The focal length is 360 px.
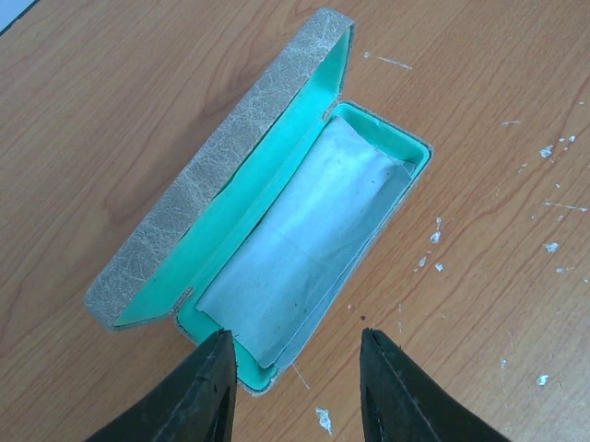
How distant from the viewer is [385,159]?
21.1 centimetres

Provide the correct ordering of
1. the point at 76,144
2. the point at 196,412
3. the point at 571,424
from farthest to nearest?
the point at 76,144
the point at 571,424
the point at 196,412

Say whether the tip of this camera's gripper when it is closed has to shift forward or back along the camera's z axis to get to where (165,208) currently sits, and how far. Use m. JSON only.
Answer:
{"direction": "forward", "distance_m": 0.042}

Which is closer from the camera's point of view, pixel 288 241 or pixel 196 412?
pixel 196 412

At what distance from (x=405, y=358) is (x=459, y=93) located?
0.20 m

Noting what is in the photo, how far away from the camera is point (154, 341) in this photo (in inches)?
8.18

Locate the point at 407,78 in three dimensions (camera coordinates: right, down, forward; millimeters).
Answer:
(74, -92, 230)

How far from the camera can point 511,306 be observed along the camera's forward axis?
0.609 ft

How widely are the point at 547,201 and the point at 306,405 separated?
17.1 cm

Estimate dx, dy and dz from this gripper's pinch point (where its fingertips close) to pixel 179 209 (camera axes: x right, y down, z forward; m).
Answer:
(-0.044, -0.040, 0.042)

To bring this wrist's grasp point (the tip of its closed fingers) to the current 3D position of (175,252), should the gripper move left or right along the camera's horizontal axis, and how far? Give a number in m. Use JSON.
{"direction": "left", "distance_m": 0.048}

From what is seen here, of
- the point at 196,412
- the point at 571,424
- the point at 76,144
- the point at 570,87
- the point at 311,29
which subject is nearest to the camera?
the point at 196,412

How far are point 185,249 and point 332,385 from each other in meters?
0.10

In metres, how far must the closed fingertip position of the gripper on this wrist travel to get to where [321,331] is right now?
0.10

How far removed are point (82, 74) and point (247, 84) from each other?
132mm

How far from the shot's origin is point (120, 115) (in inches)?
10.05

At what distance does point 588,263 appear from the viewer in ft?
0.61

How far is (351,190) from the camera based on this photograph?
0.21 meters

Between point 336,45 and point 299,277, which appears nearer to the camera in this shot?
point 336,45

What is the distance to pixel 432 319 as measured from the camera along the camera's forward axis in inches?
7.45

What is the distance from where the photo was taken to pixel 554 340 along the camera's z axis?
0.585 feet

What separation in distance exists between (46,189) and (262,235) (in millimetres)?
162

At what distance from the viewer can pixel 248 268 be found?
0.20 metres

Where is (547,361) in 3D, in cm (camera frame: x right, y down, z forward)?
(12.6, 6.9, 17.6)

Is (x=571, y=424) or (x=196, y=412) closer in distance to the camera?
(x=196, y=412)

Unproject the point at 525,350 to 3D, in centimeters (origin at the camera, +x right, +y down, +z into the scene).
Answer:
(11.7, 6.4, 17.9)

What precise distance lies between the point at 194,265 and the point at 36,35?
0.26m
